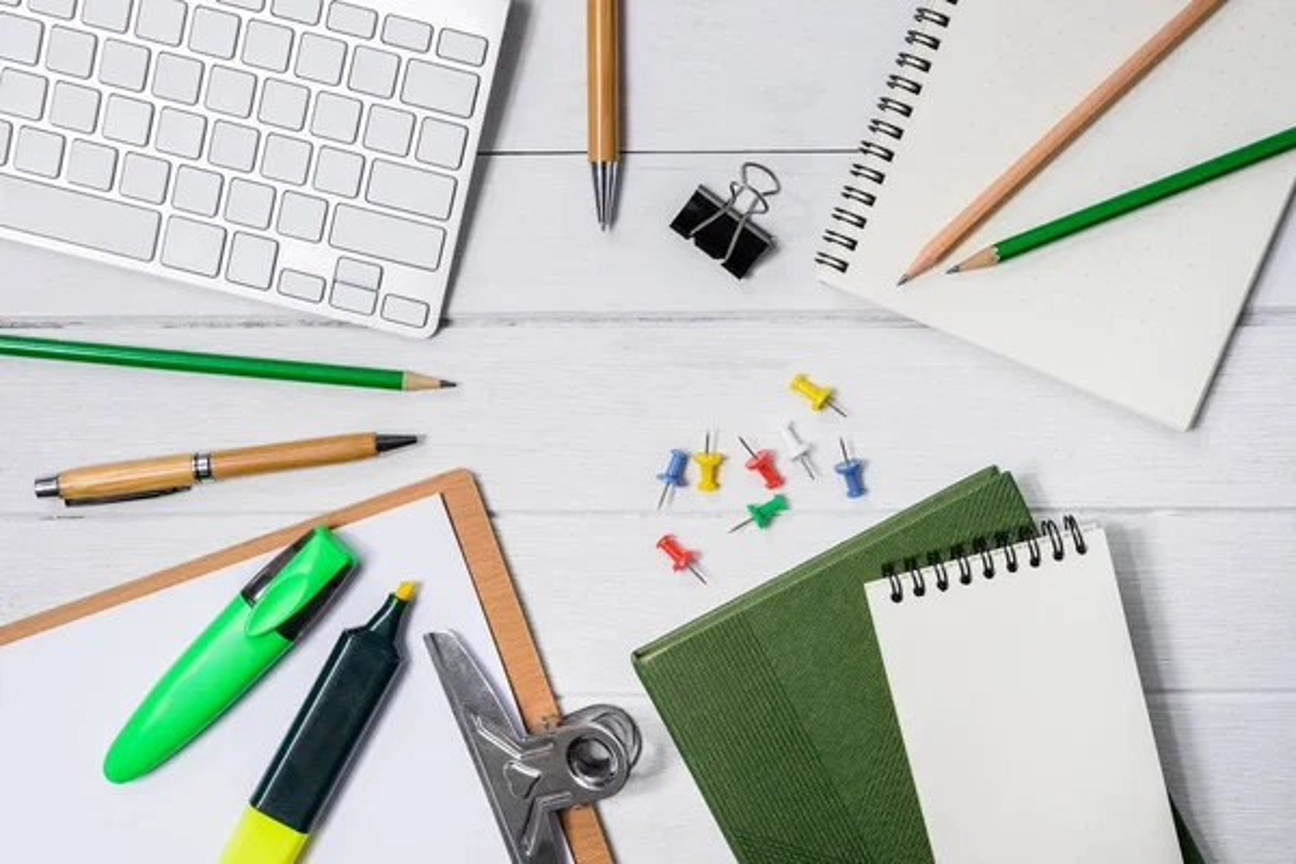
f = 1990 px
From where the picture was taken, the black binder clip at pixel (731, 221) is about 0.70 meters away.
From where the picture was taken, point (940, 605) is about 0.70 meters away.
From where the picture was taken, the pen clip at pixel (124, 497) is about 0.72 meters away.
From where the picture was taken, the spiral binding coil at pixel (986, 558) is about 0.70 meters away.
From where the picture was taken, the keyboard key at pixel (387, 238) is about 0.70 meters away.
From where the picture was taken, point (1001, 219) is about 0.70 meters away.
